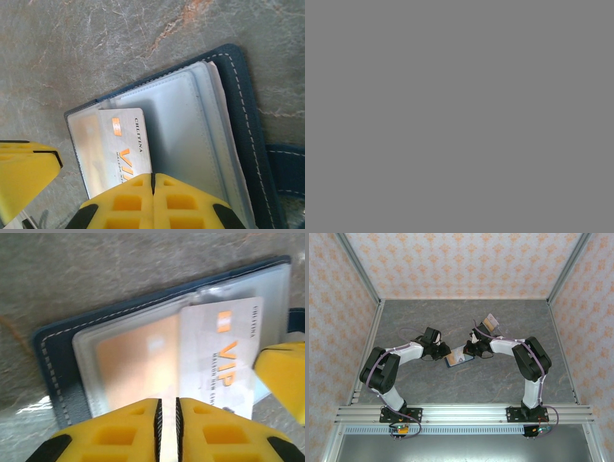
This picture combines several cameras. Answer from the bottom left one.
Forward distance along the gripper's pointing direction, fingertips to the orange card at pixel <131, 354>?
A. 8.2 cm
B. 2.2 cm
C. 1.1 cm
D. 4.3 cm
B
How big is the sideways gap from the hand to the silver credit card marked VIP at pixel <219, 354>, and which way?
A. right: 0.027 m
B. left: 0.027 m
A
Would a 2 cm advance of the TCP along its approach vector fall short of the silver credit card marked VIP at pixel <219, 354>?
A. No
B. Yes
B
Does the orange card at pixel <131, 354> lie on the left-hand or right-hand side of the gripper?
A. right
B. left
B
